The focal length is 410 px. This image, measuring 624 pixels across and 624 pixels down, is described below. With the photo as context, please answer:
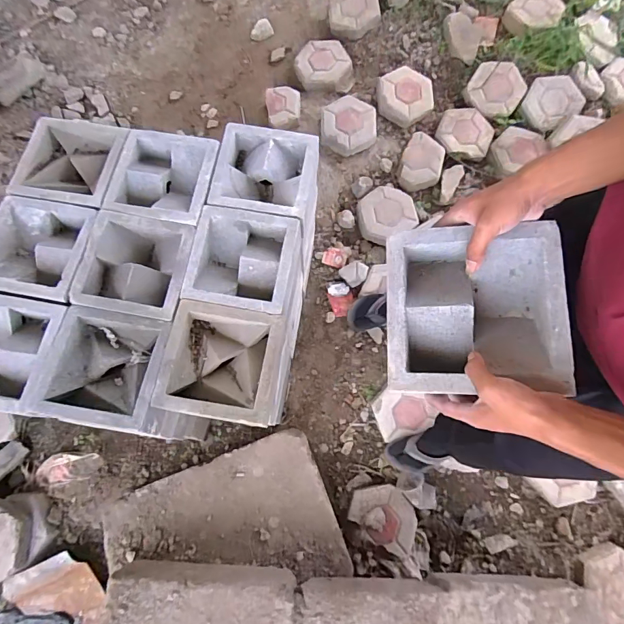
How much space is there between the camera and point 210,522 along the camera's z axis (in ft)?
3.675

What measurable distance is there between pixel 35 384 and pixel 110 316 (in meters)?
0.166

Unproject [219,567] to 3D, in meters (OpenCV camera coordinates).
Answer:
(-0.231, 0.638, 1.034)

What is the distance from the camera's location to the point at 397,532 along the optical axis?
3.904ft

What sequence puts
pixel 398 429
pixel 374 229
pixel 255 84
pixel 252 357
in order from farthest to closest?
pixel 255 84 → pixel 374 229 → pixel 398 429 → pixel 252 357

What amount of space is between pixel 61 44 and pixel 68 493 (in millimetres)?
1612

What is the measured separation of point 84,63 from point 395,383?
5.814 feet

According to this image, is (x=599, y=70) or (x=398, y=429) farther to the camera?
(x=599, y=70)

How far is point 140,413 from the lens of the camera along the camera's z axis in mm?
707

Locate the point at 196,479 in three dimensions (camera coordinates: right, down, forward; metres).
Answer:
(-0.321, 0.467, 1.152)

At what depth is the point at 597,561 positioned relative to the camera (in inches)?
45.94

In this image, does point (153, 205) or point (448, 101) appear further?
point (448, 101)

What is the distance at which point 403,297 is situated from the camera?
499 millimetres

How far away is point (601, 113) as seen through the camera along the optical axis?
1486 mm

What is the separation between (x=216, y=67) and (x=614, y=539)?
2.099 metres

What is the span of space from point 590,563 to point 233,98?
6.332 ft

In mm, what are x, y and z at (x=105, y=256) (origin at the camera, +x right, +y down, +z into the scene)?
(-404, -108, 804)

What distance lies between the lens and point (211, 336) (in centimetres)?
78.6

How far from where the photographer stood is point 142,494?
3.751ft

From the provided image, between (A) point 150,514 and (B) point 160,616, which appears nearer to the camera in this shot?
(B) point 160,616

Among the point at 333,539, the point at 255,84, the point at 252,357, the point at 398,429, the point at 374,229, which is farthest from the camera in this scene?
the point at 255,84

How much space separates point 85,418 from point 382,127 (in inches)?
53.29

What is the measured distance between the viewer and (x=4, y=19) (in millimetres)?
1549
